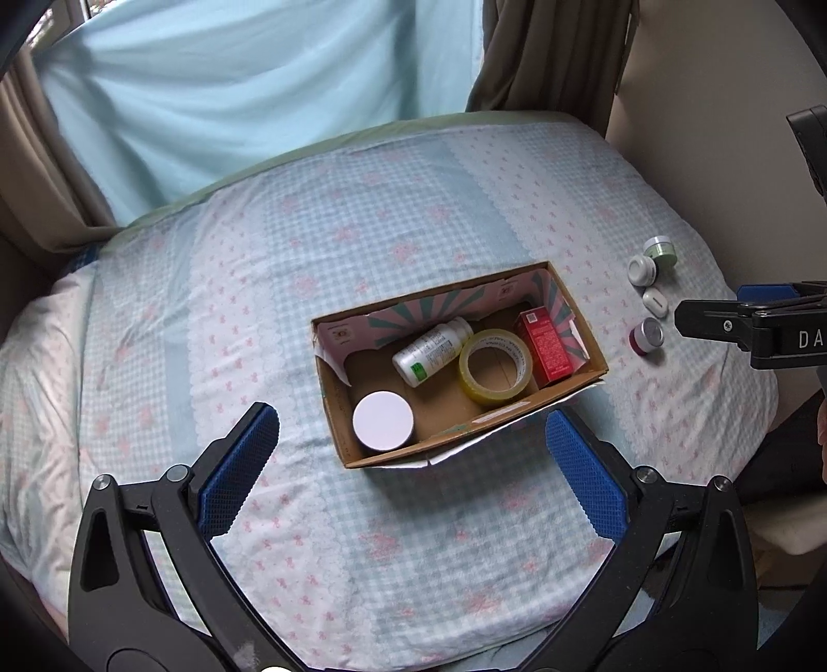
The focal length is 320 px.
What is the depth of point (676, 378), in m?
0.39
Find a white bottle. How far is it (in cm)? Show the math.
Position in the image: (432, 351)
Edges: (400, 374), (468, 325)
Size in pixels = √((468 − 400)² + (374 − 325)²) = 84 px
Real size ≈ 11.0 cm
Depth = focal length × real size ÷ size in pixels = 320 × 11.0 ÷ 84 = 41.9 cm
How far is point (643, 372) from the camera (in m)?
0.41
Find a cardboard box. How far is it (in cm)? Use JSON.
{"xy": [354, 344], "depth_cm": 41.5}
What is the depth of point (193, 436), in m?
0.38
